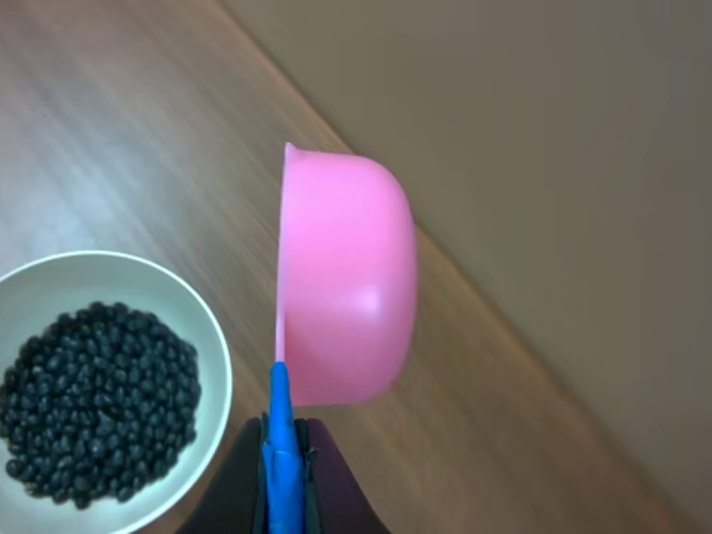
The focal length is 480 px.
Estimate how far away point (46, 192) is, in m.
0.432
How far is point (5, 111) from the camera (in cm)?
46.0
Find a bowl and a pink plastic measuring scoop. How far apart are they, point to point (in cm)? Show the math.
Bowl: pixel (55, 287), depth ≈ 32.0 cm
Pink plastic measuring scoop: pixel (347, 230), depth ≈ 12.5 cm
Offset across the image ≈ 17.1 cm
Depth offset = 32.0 − 12.5 = 19.5 cm
Distance = √(offset across the image² + depth offset²) = √(17.1² + 19.5²) = 25.9 cm
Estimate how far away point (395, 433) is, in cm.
39.6
